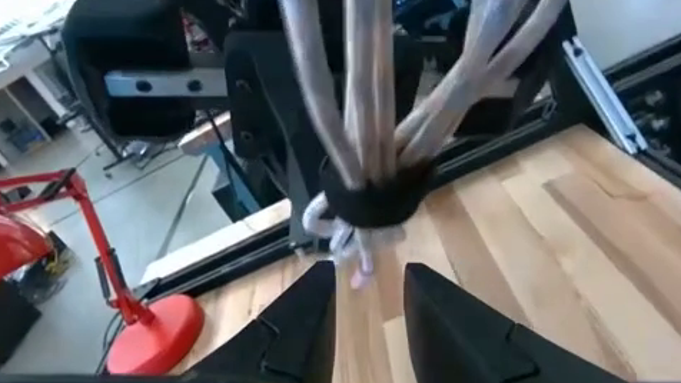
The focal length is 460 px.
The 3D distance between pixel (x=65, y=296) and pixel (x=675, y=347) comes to 4.142 m.
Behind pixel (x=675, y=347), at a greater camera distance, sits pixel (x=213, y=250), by 0.493 m.
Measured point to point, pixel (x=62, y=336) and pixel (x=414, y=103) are 3.611 m apart.
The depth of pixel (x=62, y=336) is 3.059 m.
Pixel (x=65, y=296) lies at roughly 3.597 m from the camera.
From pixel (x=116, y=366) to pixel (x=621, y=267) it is 0.621 m.
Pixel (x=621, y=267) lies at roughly 0.413 m from the camera.
